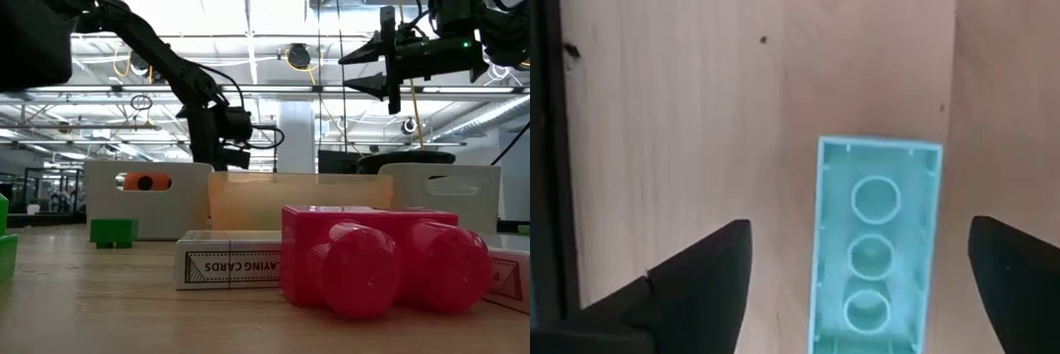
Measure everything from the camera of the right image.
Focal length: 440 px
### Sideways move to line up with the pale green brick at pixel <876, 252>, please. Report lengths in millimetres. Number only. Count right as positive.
5

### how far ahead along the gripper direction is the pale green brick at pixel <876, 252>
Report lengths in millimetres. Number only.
5

